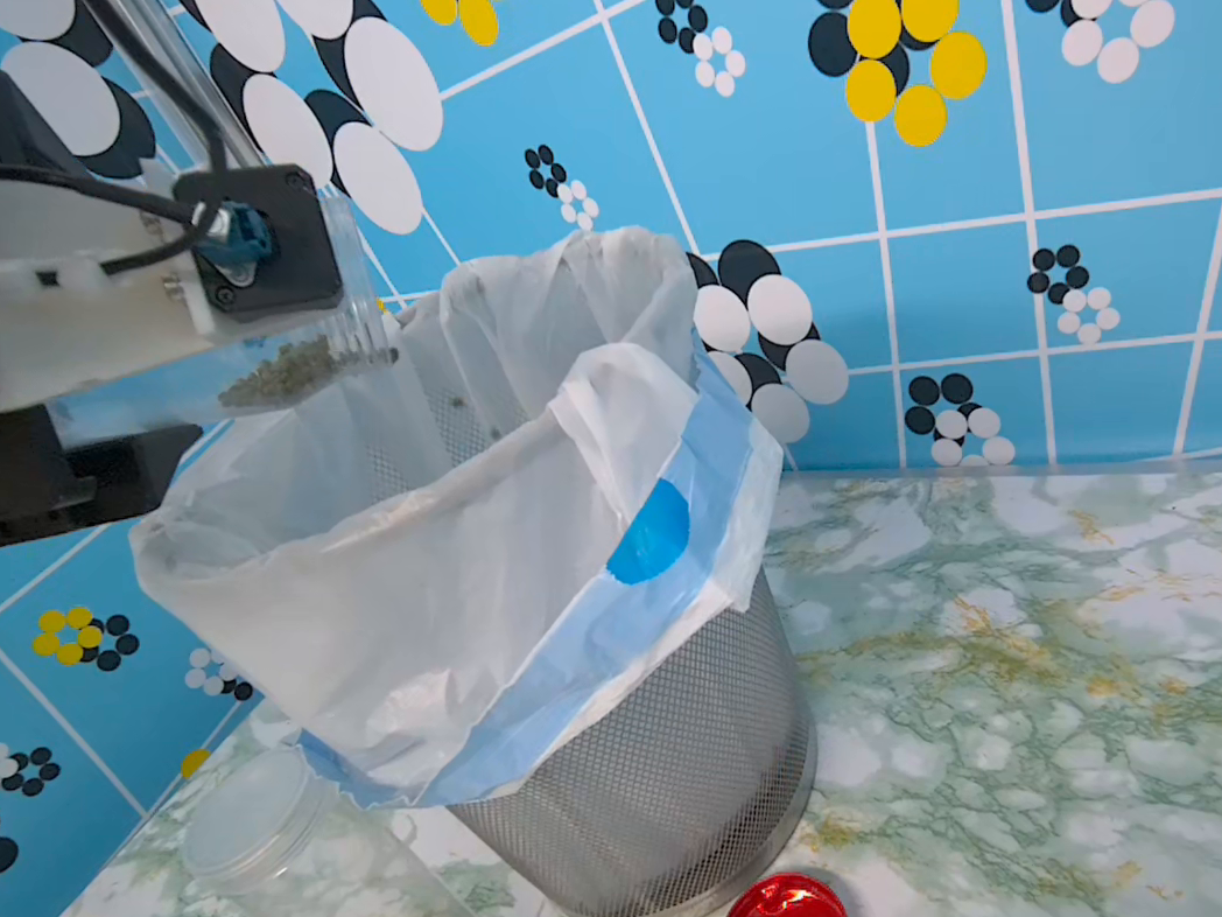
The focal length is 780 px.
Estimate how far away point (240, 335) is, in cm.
20.5
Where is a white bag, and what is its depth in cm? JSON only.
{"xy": [444, 546], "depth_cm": 24.2}
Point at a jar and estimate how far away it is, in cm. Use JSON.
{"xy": [281, 842], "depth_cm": 30.1}
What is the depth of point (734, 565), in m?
0.24
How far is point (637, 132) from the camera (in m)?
0.58
